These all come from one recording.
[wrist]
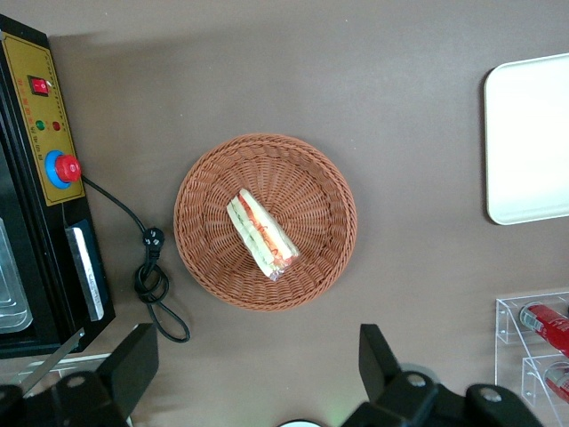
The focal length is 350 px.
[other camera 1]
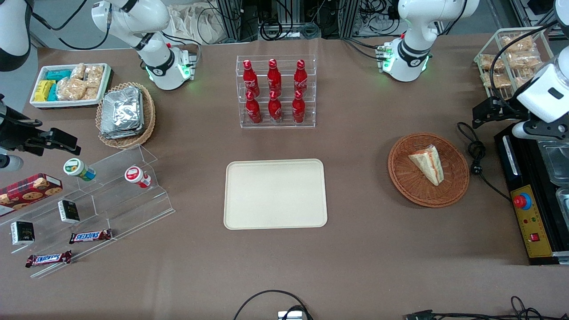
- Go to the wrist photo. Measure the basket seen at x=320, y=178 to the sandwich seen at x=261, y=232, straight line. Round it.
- Approximately 5 inches.
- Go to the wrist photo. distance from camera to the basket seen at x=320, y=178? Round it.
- Approximately 22 inches.
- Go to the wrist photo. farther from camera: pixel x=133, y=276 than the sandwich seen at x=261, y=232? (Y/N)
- Y.
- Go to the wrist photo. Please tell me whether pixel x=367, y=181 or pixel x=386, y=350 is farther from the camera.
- Pixel x=367, y=181.
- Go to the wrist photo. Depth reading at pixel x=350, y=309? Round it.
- Approximately 25 inches.
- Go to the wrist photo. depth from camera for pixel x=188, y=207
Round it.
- Approximately 22 inches.
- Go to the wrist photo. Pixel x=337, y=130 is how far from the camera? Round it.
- Approximately 22 inches.
